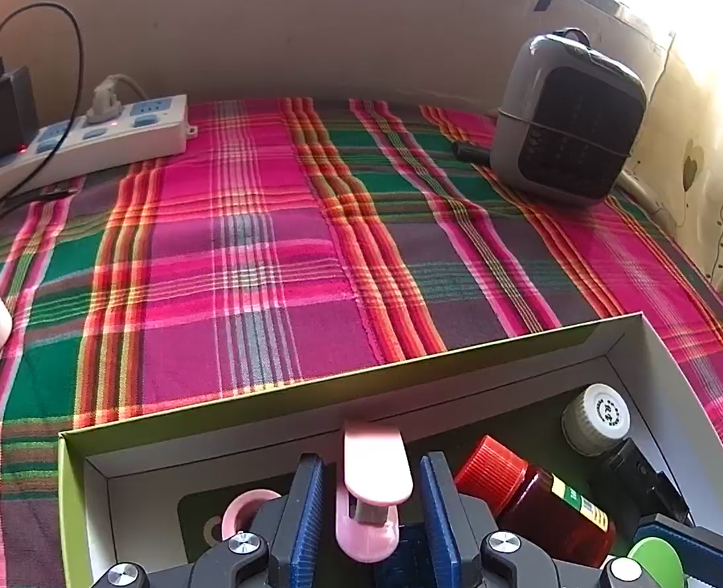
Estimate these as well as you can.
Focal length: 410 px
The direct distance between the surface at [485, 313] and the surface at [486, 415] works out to 0.061 metres.
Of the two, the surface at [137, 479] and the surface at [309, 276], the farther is the surface at [309, 276].
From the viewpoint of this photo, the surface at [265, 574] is 0.066 metres away.
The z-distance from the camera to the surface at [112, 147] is 0.240 metres.
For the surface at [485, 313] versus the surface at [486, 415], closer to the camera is the surface at [486, 415].
